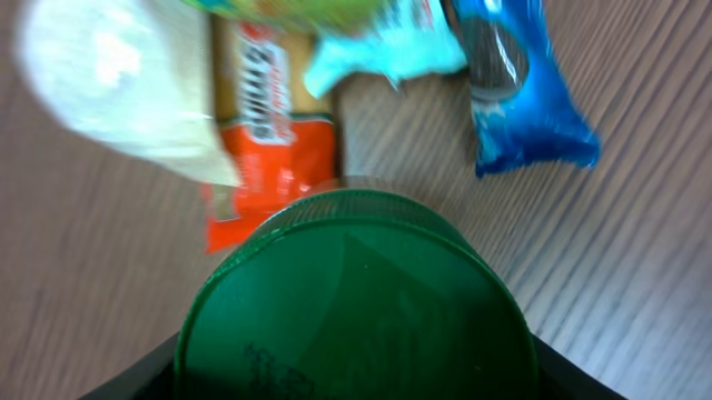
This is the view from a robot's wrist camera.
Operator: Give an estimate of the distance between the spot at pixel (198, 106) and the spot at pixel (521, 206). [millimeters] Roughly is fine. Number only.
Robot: 179
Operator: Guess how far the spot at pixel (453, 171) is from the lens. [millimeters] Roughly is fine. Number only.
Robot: 211
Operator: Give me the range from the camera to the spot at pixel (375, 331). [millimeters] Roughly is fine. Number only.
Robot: 63
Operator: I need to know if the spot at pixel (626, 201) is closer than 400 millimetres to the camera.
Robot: yes
